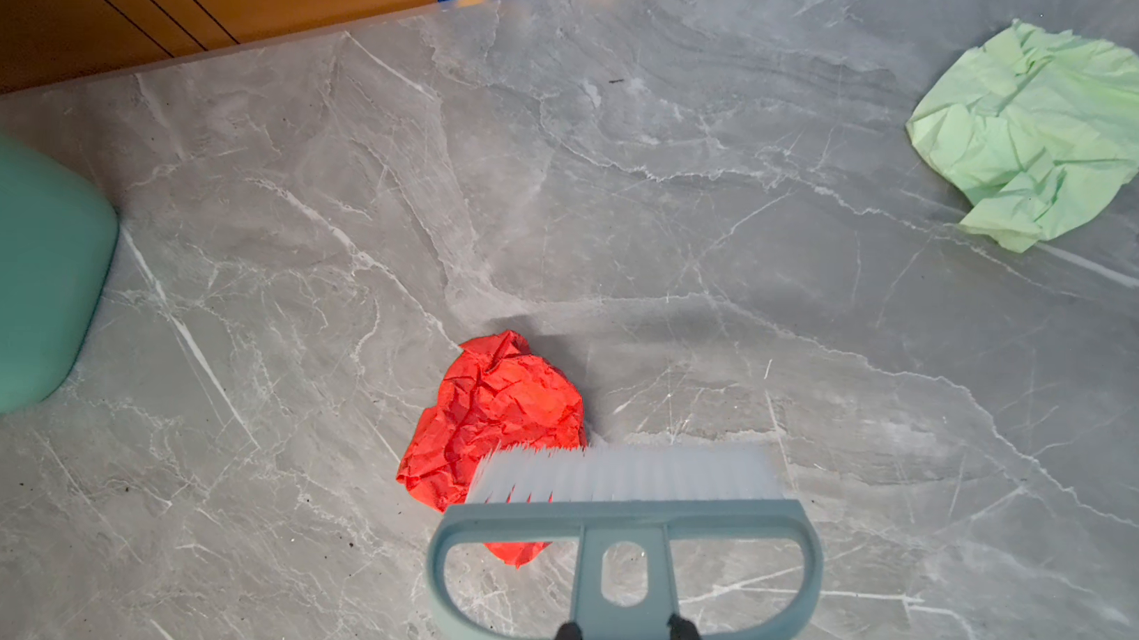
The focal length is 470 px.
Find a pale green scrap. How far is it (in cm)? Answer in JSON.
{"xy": [1039, 122], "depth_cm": 25.4}
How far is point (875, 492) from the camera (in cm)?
24.1
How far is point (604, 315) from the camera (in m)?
0.291
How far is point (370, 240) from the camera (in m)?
0.334
